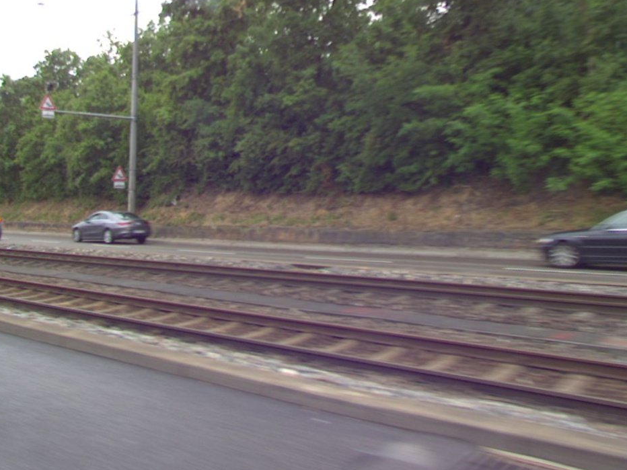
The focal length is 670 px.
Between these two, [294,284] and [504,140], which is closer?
[294,284]

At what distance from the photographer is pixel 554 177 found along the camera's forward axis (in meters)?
19.2

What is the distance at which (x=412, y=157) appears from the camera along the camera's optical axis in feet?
76.5

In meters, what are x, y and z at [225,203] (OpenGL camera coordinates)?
(-3.94, 1.36, -29.60)

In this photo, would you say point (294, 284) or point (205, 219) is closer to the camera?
point (294, 284)

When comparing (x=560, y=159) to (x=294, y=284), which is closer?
(x=294, y=284)

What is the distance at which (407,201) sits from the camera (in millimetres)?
23264

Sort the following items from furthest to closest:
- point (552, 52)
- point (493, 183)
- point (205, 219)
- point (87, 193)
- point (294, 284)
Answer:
point (87, 193)
point (205, 219)
point (493, 183)
point (552, 52)
point (294, 284)

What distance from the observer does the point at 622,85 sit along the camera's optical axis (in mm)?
19027

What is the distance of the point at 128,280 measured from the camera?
1351cm

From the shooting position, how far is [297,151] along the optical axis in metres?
25.8

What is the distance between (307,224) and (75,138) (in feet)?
67.4

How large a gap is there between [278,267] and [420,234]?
7671mm

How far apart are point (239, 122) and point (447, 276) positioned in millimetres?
17534

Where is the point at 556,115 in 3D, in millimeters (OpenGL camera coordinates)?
(7310, 3529, -20979)

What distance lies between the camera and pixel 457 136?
860 inches

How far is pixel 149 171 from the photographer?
1279 inches

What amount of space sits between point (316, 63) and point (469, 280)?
15.9 metres

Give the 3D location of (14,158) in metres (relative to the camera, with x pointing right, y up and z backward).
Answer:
(-23.13, 5.76, -49.93)

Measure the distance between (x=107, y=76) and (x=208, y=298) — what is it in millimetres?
28628

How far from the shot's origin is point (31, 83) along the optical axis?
4708 centimetres

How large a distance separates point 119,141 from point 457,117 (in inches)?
838

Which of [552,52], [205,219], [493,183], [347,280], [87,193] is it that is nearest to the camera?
[347,280]
